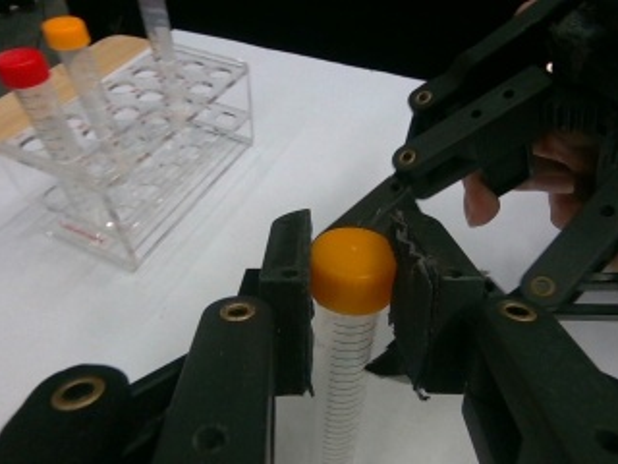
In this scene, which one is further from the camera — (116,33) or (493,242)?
(116,33)

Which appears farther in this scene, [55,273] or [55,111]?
[55,273]

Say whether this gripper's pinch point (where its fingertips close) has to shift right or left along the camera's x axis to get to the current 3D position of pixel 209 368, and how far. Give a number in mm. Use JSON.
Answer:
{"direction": "left", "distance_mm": 24}

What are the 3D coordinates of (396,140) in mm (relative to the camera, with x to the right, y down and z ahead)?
(78, -81, 372)

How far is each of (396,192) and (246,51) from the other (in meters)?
0.413

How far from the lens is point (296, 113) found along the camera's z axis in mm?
399

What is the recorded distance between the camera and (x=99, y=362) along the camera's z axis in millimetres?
229

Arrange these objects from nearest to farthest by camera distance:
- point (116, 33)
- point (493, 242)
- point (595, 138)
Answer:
1. point (595, 138)
2. point (493, 242)
3. point (116, 33)

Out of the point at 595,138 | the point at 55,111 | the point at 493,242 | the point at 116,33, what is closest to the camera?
the point at 595,138

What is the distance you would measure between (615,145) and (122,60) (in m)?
0.525

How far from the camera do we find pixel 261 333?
0.064 m

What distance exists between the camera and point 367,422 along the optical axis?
211 mm

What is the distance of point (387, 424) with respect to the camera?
211 millimetres

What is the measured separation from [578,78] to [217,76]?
24.7cm

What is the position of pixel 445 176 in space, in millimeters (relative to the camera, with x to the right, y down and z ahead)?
(46, -18, 140)

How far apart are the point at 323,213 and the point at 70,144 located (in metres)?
0.166

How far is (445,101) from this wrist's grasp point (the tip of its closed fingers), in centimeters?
6.6

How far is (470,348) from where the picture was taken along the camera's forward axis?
0.072 metres

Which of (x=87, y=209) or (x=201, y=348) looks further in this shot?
(x=87, y=209)

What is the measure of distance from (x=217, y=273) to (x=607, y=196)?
21.9 centimetres

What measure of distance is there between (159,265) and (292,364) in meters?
0.219

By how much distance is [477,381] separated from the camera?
68 mm

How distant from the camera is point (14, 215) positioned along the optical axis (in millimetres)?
301

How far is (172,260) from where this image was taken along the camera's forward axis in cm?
27.8

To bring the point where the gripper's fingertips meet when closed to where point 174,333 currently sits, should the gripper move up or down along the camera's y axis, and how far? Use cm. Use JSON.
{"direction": "down", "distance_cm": 5.1}

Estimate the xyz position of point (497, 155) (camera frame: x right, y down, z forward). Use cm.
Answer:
(6.2, -2.5, 13.8)

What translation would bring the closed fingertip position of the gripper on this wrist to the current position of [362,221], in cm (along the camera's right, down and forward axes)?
(0.6, -1.1, 1.5)
